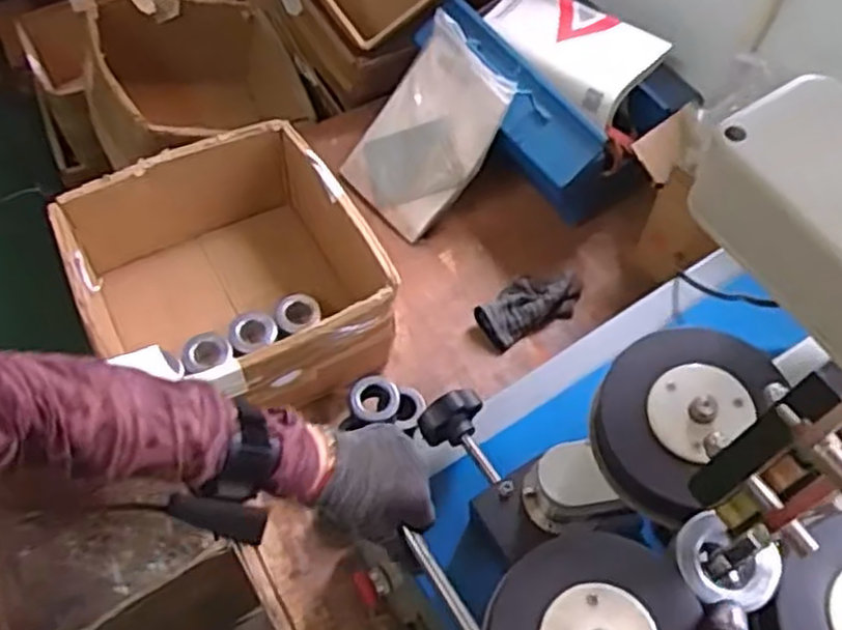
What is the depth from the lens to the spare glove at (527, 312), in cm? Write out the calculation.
Edge pixels: (481, 330), (578, 280)
True size across the view ≈ 15.2 cm
Size in pixels = √((578 - 481)² + (330 - 280)²) = 109 px
Focal length ≈ 770 px
Depth = focal length · true size / size in pixels = 770 · 15.2 / 109 = 107.4 cm
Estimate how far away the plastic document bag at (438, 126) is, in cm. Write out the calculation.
Edge pixels: (478, 56), (380, 215)
True size across the view ≈ 27.0 cm
Size in pixels = √((478 - 380)² + (215 - 56)²) = 187 px
Depth = focal length · true size / size in pixels = 770 · 27.0 / 187 = 111.2 cm
